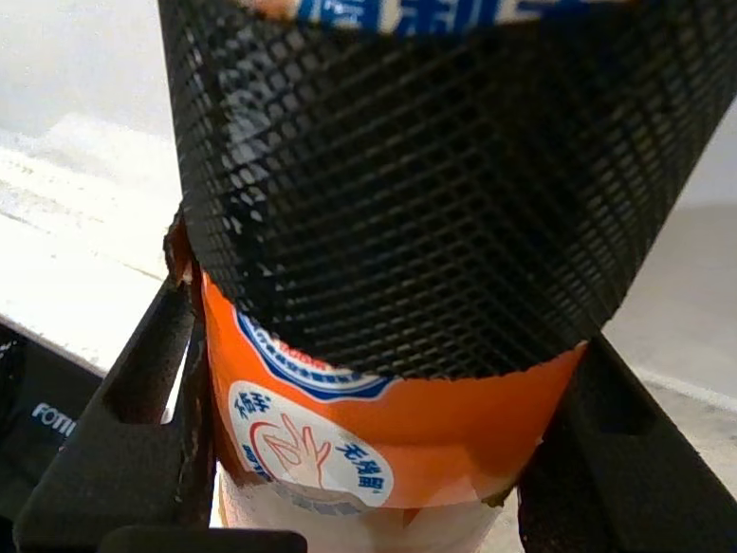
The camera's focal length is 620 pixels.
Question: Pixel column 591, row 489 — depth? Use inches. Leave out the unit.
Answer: 3.3

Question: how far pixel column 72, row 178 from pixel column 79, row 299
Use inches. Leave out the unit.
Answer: 2.4

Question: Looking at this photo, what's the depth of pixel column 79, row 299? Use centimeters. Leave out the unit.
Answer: 29.6

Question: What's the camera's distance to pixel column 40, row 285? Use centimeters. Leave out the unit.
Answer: 30.4

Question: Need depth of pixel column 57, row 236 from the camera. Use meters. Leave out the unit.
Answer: 0.322

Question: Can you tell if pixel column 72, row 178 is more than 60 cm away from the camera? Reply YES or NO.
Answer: NO.

